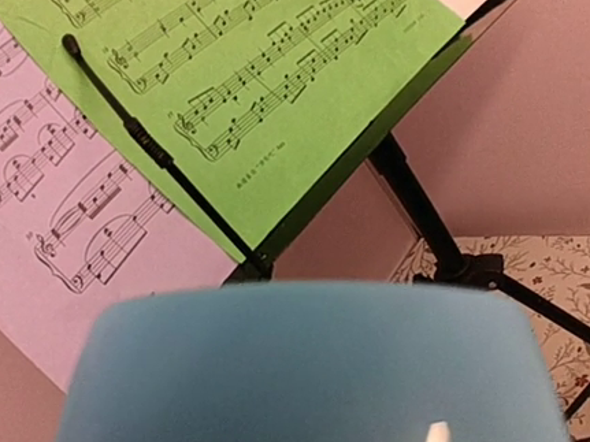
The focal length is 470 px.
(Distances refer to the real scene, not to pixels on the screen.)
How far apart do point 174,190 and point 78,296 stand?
0.181ft

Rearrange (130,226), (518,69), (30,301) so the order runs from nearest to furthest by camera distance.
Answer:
1. (30,301)
2. (130,226)
3. (518,69)

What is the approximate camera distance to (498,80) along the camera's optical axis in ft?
2.08

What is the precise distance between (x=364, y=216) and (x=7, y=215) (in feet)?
2.61

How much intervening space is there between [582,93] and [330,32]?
19.94 inches

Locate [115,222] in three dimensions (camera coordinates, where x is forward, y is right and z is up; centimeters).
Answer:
(17.0, -6.9, 0.0)

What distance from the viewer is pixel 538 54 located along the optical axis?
1.841 feet

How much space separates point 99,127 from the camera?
0.573 feet

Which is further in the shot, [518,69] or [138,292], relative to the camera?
[518,69]

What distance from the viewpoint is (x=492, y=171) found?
2.495ft

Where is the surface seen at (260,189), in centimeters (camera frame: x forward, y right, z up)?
(19.1, -1.4, 1.3)

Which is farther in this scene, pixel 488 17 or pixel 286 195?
pixel 488 17

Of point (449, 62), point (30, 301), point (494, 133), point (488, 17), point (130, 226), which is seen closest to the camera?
point (30, 301)

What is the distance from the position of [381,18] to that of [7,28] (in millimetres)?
191

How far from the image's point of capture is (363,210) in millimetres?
910

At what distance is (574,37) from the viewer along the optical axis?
50.7 centimetres

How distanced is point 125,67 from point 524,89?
609 mm

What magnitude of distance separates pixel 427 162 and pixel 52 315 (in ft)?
2.59

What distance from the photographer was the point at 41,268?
15.5cm

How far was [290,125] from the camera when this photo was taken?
205 mm

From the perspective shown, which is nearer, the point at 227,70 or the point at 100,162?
the point at 100,162

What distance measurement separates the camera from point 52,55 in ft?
0.56

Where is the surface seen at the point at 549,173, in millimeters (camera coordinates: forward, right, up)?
(676, 410, 83)
